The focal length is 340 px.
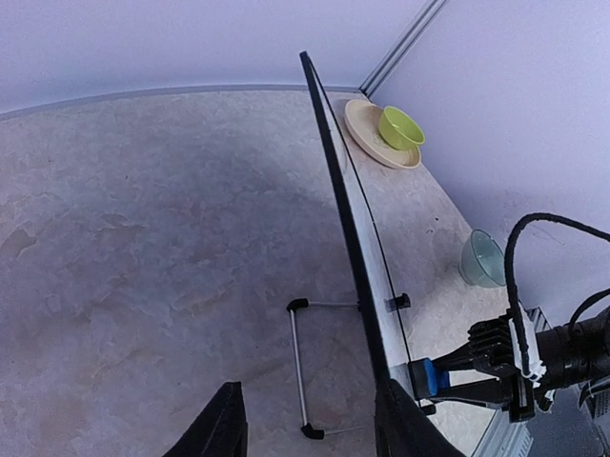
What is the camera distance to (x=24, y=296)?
0.231 meters

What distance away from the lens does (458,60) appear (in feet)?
2.228

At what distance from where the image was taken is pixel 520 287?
2.375 feet

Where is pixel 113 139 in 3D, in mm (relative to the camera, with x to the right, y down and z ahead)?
(-246, -115, 374)

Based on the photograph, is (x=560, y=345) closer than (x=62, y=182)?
Yes

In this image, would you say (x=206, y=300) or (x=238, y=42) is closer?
(x=206, y=300)

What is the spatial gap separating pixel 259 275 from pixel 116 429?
22.6 cm

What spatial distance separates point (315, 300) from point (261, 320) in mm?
78

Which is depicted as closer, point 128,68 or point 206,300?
point 206,300

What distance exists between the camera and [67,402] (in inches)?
8.21

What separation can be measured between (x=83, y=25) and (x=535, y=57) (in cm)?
82.7

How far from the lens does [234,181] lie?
43.8cm

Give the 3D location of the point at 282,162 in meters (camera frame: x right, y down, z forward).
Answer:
(-0.035, -0.102, 0.505)

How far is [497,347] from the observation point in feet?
0.622

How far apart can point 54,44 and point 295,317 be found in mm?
465

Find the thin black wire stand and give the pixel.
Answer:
[297,367]

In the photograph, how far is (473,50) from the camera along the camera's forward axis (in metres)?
0.645

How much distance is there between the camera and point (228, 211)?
405 mm
